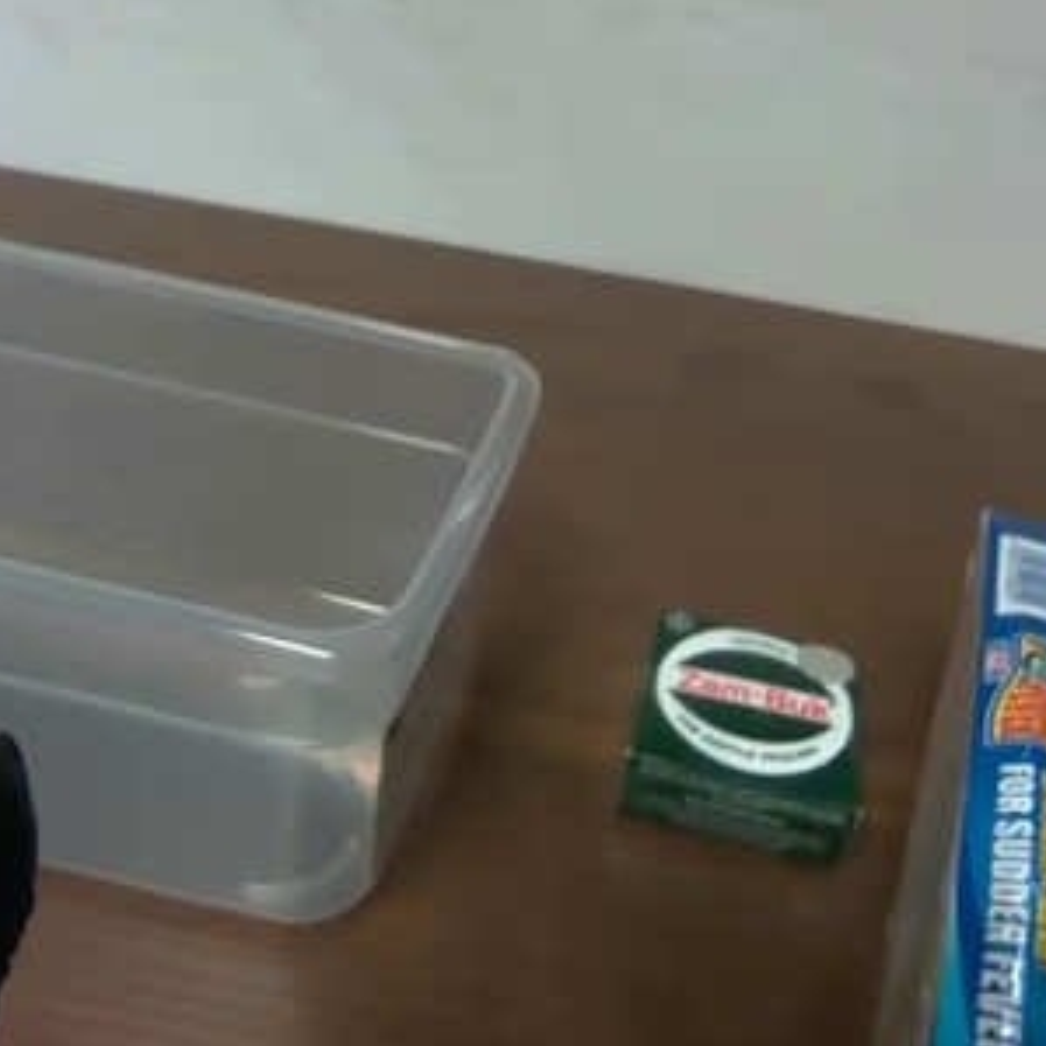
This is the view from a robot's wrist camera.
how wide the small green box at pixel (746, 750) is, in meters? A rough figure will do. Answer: About 0.06 meters, judging by the image.
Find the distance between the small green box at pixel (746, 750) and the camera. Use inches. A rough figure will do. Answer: Somewhere near 12 inches.
